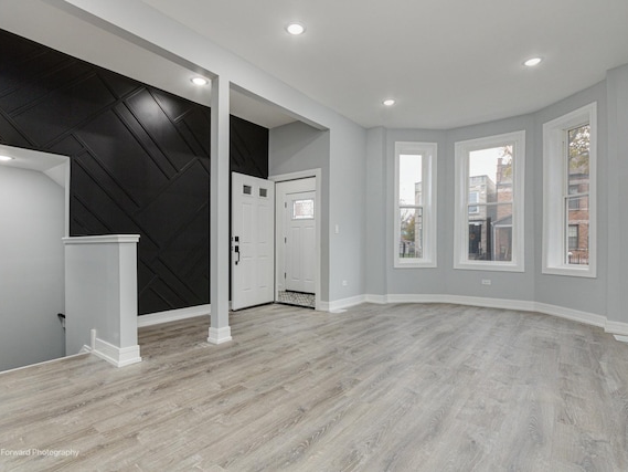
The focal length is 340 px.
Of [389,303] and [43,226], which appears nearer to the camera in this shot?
[43,226]

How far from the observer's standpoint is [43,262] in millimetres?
4463

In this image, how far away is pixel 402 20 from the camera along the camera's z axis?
10.1 feet

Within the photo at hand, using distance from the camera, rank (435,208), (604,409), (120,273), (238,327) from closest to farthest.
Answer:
(604,409), (120,273), (238,327), (435,208)

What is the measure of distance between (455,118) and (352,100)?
73.1 inches

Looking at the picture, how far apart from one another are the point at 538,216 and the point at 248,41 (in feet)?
15.3

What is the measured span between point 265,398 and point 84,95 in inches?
149

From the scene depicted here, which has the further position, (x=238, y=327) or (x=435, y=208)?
(x=435, y=208)

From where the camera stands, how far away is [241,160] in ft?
17.8

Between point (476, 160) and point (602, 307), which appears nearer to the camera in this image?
point (602, 307)

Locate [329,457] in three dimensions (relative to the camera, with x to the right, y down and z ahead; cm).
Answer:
(7, 108, 164)

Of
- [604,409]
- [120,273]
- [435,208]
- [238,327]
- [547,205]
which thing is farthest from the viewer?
[435,208]

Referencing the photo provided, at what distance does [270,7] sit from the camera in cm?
288

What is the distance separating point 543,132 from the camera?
5.02 metres

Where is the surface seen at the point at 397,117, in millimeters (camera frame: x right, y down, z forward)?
(1348, -1905, 5440)

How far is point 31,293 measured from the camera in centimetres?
433

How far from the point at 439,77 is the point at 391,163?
187cm

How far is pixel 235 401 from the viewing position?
2202 mm

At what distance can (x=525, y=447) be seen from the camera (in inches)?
68.8

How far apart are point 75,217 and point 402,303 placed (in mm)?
4795

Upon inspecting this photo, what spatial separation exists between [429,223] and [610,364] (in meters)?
3.30

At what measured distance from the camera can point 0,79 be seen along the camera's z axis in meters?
3.15

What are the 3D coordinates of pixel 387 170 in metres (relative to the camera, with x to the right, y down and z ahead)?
(1.28, -1.13, 5.86)
